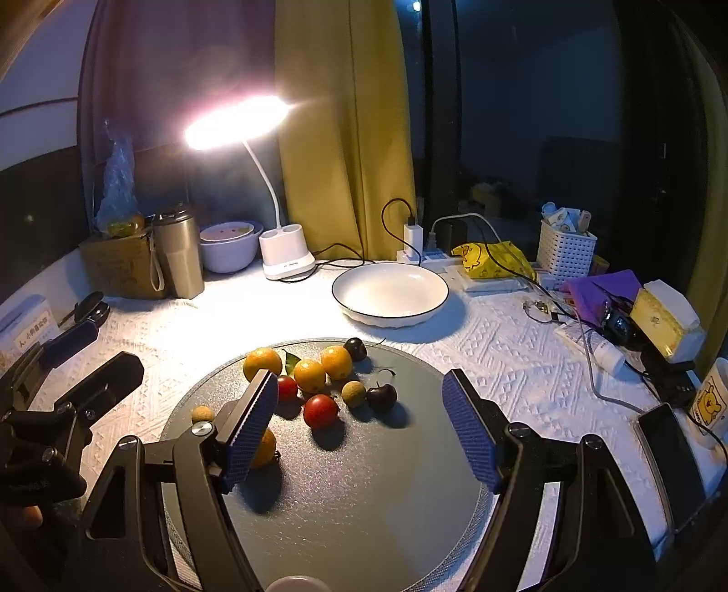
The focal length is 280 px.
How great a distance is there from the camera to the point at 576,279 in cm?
39.3

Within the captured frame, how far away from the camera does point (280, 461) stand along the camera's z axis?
0.671ft

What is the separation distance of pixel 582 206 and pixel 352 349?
0.771 m

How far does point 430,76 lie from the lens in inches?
17.03

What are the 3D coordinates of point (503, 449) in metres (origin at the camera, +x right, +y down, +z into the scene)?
(0.041, 0.044, 0.065)

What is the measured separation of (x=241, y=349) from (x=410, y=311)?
0.796 ft

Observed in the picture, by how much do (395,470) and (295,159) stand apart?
520 mm

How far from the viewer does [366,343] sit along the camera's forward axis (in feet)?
1.144

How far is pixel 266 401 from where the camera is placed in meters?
0.100

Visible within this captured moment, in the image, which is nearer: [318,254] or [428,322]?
[428,322]

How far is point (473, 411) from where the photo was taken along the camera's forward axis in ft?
0.274

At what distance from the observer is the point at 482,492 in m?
0.170

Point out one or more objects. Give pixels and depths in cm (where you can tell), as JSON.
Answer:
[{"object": "phone", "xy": [668, 451]}, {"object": "small brown longan", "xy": [203, 415], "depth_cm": 21.4}, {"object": "tissue box", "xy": [666, 319]}, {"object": "power strip", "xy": [427, 257], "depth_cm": 52.9}, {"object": "white basket", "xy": [566, 248], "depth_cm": 40.6}, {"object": "round grey mat", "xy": [364, 492], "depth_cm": 18.1}]

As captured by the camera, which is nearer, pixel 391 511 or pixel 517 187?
pixel 391 511

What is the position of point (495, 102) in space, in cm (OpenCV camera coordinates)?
(29.7, -43.0, 45.4)

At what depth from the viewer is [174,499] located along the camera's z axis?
150mm

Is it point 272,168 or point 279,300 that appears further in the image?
point 272,168

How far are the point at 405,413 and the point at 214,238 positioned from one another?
1.625ft
